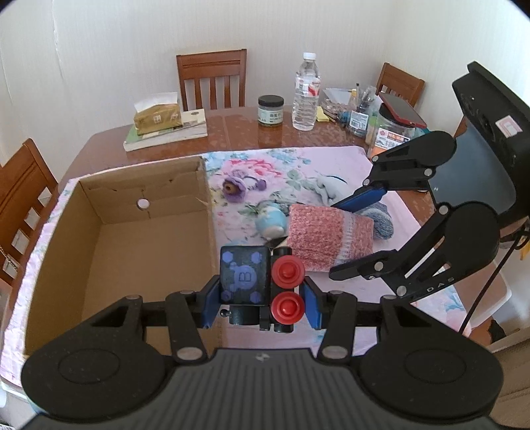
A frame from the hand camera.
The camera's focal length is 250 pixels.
> Can you confirm whether the pink knitted pouch is wider than 0.08 meters?
A: Yes B: No
B
> From the camera's view, does the pink knitted pouch sit to the right or to the left of the cardboard box at pixel (109, 250)?
A: right B: left
A
> In this wrist-camera shot, is the jar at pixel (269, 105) to the right or the left of the cardboard box at pixel (109, 250)?
A: left B: right
B
> Vertically in the frame, which direction is the jar from the pink knitted pouch: down or up?
A: down B: up
B
> The cardboard box at pixel (109, 250) is the goal: which vertical direction on screen gets the jar there?
A: down B: up
A
> Is the cardboard box at pixel (109, 250) farther from or closer to the camera than the jar? State which.
A: farther B: closer
B
